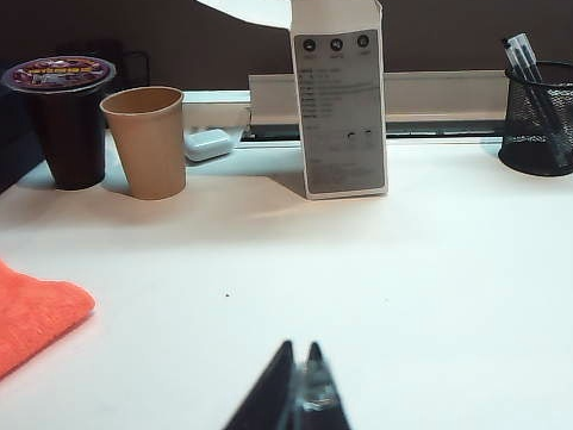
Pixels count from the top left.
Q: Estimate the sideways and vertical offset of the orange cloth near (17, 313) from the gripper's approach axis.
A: 21.4 centimeters left, then 19.2 centimeters down.
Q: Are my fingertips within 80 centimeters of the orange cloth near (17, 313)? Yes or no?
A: Yes.
